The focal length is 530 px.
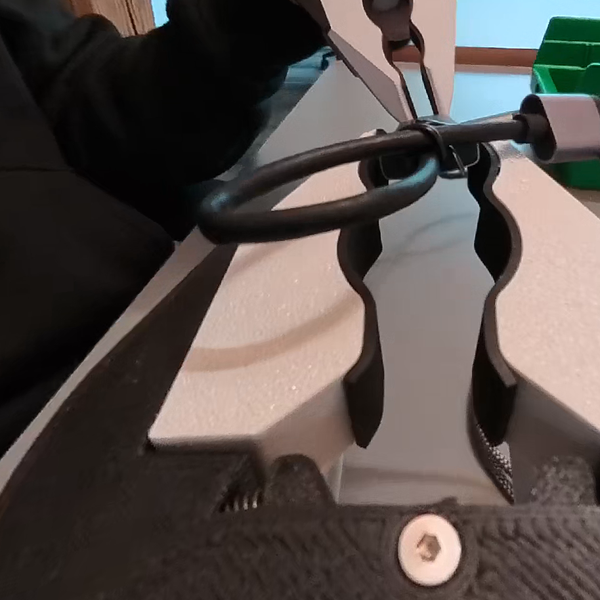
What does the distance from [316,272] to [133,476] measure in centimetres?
3.6

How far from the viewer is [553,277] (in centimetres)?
7.9

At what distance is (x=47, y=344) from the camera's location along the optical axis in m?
0.322

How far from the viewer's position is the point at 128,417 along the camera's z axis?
7.7 cm

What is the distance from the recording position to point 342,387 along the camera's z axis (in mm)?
74

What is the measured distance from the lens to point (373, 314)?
0.265 feet

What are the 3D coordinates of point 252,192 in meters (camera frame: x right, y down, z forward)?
(-0.007, -0.019, 0.094)

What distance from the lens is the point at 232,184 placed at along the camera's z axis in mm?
92

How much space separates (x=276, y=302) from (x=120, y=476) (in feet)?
0.093

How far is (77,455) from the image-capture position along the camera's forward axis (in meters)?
0.074

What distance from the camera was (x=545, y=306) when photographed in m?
0.076

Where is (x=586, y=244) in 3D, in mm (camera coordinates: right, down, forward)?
(50, -9, 83)

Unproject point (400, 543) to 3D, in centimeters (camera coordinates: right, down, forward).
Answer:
(1.1, 2.2, 5.6)

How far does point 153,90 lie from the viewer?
1.222ft
